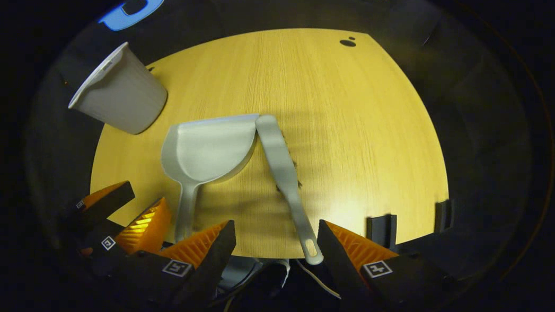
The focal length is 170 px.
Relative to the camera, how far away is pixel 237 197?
0.973ft

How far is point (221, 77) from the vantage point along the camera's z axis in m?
0.42

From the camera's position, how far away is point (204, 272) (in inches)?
2.67

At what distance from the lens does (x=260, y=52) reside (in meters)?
0.46

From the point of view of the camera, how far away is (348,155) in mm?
307

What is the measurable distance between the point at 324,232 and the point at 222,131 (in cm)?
29.0

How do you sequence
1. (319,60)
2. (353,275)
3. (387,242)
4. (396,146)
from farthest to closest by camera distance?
(319,60)
(396,146)
(387,242)
(353,275)

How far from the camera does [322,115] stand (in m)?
0.35

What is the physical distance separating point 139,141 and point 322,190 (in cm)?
49.6

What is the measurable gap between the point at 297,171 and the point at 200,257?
0.806 ft

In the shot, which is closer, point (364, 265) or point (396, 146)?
point (364, 265)

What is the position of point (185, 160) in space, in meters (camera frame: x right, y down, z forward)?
(-0.190, 0.009, 0.314)

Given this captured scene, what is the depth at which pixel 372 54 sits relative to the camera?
1.371 feet

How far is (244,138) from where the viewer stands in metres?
0.33

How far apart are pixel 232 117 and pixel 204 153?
10.1cm

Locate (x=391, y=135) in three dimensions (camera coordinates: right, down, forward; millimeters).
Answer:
(252, -54, 312)

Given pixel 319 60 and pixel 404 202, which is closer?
pixel 404 202

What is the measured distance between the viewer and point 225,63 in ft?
1.49

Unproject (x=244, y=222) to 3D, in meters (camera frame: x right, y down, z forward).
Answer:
(-0.058, 0.134, 0.279)

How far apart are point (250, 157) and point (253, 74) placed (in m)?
0.28

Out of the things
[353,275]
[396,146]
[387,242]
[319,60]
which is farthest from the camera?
[319,60]

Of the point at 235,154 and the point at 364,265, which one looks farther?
the point at 235,154

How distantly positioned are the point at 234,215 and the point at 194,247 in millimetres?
202
